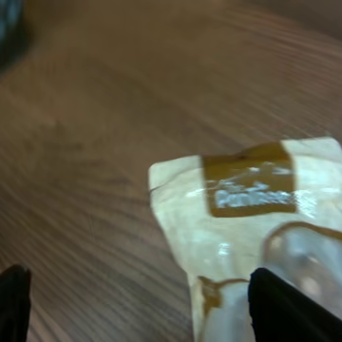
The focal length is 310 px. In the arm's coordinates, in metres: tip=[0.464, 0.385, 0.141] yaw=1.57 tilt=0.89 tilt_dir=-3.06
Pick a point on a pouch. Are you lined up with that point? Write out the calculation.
Pouch: at (264, 209)
Going straight down, the gripper lands at: (167, 304)
Error right in the picture ≈ 0.077 m
Error up in the picture ≈ 0.067 m
Picture right, in the arm's axes = (cos(yaw), sin(yaw)) = (cos(1.57), sin(1.57)) = (0.001, 1.000)
Picture up, in the arm's axes = (-sin(yaw), cos(yaw)) = (-1.000, 0.001)
Move = error right * picture right + error up * picture up = 0.077 * (0.001, 1.000) + 0.067 * (-1.000, 0.001) = (-0.067, 0.077) m
Goal = tip + move = (0.464, 0.385) + (-0.067, 0.077) = (0.397, 0.462) m
Distance to move = sqrt((-0.067)^2 + 0.077^2) = 0.102 m
Lined up (within 0.02 m)? 0.102 >= 0.02, so no
